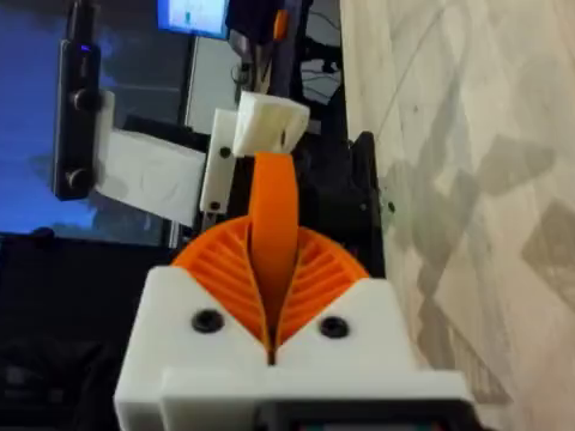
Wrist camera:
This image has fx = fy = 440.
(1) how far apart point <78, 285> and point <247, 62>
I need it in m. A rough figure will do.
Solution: In the real scene, point <78, 285> and point <247, 62> are separated by 1.56m, point to point.
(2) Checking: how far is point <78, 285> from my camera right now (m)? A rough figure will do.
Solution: Seen from the camera, point <78, 285> lies at a depth of 1.79m.
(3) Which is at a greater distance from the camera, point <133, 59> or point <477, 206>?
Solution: Checking point <133, 59> against point <477, 206>, the farther from the camera turns out to be point <133, 59>.
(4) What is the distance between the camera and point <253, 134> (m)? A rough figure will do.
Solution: Point <253, 134> sits 0.26m from the camera.
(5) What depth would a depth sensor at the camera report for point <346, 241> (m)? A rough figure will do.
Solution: From the viewpoint of this photo, point <346, 241> is 0.48m away.
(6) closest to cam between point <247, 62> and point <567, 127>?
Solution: Comparing point <247, 62> with point <567, 127>, the nearer to the camera is point <567, 127>.
